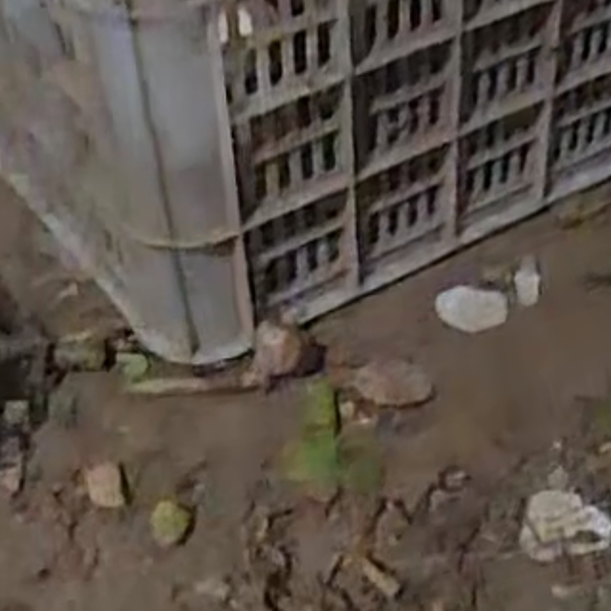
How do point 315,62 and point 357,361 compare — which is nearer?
point 315,62

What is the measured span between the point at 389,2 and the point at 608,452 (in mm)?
281

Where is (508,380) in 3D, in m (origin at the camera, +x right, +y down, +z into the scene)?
(0.125, 0.046, 0.715)

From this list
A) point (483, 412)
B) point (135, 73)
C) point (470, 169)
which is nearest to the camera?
point (135, 73)

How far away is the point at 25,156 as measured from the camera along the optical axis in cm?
86.2

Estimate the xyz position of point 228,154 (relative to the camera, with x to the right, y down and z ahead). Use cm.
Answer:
(-4.3, -8.6, 66.5)

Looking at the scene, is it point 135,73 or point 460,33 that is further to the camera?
point 460,33

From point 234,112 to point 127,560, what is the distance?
0.254 m

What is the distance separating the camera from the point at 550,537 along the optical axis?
0.628 meters

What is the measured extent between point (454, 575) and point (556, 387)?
0.485 feet

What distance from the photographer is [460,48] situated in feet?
2.312

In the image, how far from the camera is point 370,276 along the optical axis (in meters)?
0.779

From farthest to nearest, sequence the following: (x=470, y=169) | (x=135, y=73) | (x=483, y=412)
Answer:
(x=470, y=169) → (x=483, y=412) → (x=135, y=73)

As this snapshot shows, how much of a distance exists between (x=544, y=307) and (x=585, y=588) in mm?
220

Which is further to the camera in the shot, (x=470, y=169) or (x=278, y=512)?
(x=470, y=169)

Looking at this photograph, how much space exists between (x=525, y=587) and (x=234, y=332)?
23.9cm

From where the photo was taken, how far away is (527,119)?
2.550 ft

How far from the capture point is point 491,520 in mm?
637

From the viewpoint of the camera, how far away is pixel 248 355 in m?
0.728

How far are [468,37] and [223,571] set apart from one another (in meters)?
0.344

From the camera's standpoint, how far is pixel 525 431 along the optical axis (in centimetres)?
68.0

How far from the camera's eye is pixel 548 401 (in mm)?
697

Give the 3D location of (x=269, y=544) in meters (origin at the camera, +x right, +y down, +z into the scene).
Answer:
(-0.020, 0.131, 0.636)
